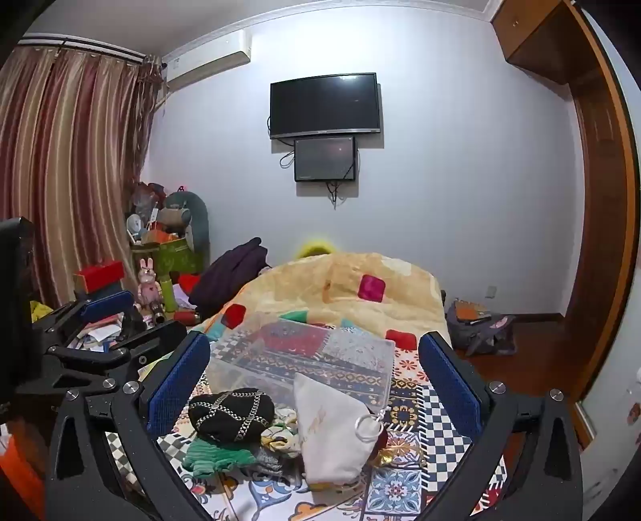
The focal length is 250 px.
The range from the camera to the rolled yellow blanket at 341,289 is 81.6 cm.
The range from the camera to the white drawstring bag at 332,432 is 19.4 cm.
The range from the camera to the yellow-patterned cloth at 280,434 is 21.8 cm.
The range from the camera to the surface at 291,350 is 47.4 cm.
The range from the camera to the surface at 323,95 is 132.9 cm.
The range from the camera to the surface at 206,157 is 172.1 cm.
